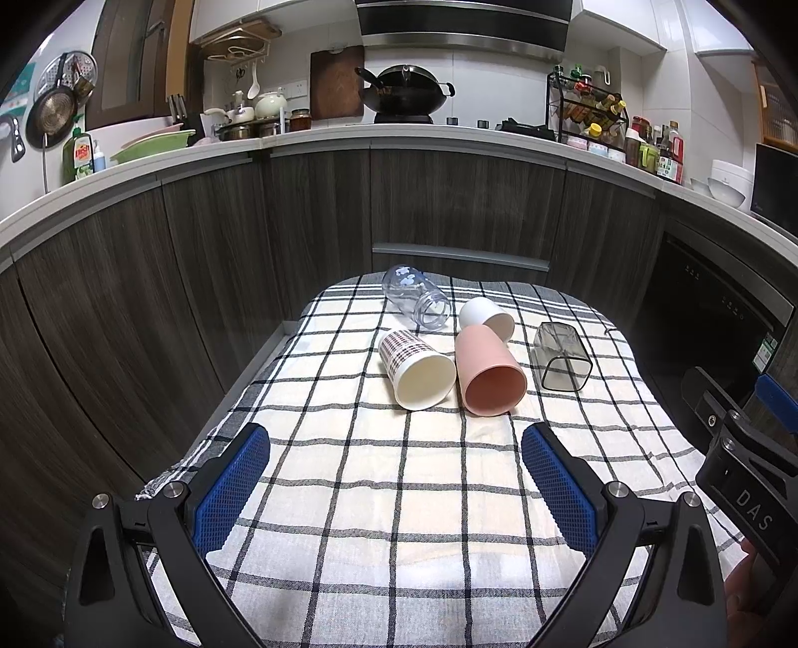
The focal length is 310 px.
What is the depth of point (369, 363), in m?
0.416
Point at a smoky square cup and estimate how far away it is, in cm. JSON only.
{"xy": [561, 357], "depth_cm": 34.2}
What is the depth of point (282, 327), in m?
1.228
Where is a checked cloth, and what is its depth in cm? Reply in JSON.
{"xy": [399, 479], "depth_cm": 27.4}
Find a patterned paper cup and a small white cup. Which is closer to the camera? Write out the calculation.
Patterned paper cup: at (414, 367), depth ~ 31.9 cm
Small white cup: at (487, 314), depth ~ 40.8 cm
Compare the depths: 31.9 < 40.8
Closer: patterned paper cup
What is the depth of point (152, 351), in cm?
55.1
